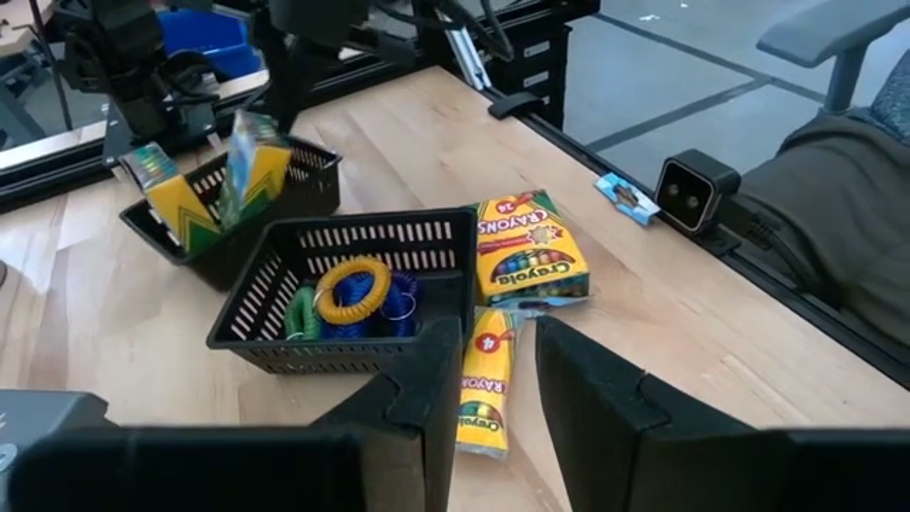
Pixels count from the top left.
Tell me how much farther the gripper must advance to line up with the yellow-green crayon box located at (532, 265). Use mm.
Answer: about 200 mm
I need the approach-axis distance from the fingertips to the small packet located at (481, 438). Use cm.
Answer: about 9.4 cm
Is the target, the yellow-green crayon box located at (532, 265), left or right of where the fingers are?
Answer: right
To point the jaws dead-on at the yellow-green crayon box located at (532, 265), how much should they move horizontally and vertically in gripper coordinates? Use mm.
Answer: right: 39 mm / down: 56 mm
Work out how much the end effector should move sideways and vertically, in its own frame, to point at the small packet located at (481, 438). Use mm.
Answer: right: 1 mm / down: 111 mm
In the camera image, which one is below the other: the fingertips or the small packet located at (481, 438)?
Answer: the small packet located at (481, 438)
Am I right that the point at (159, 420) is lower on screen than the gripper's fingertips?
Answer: yes
